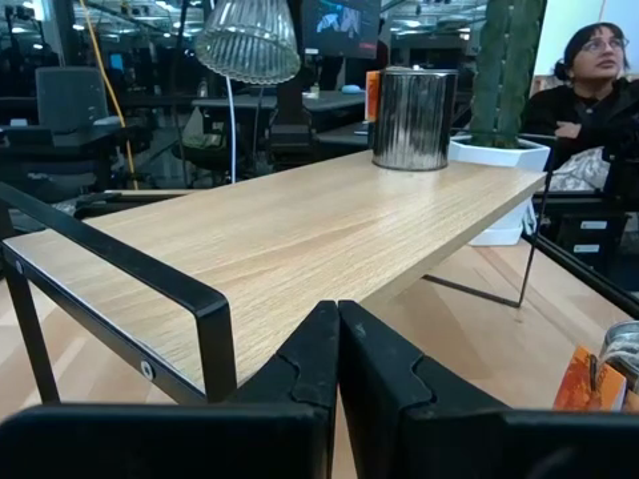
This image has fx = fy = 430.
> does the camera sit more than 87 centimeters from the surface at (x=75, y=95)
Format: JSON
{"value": true}
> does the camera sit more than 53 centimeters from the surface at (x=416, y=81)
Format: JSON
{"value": false}
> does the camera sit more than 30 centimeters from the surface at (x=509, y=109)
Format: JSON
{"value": true}
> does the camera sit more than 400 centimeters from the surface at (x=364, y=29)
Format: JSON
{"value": false}
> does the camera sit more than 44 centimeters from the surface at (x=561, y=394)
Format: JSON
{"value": false}
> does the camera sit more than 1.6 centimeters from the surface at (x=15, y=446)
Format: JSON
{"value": true}
